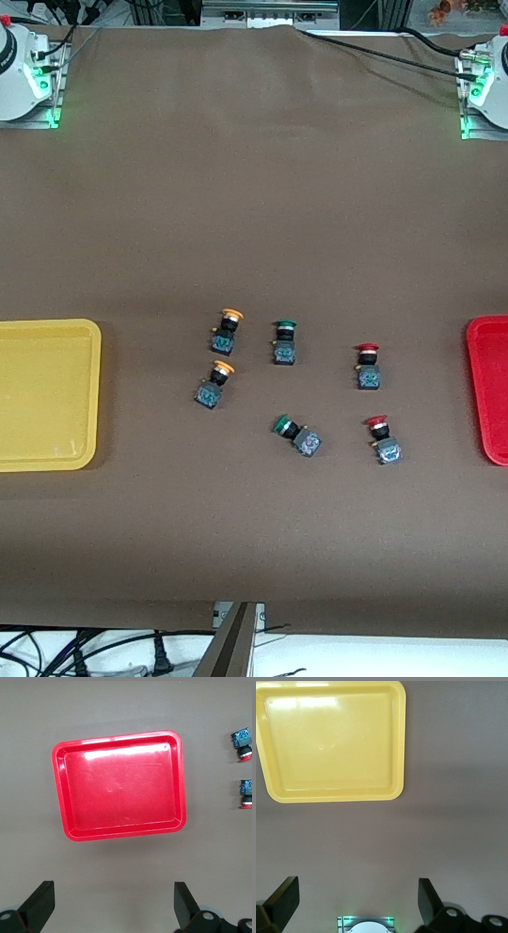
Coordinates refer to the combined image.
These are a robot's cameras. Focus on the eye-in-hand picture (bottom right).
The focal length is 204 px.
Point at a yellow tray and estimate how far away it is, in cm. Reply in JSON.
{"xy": [259, 743], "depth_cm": 45.3}
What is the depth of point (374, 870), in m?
0.620
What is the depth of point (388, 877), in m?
0.629
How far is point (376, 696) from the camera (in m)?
0.445
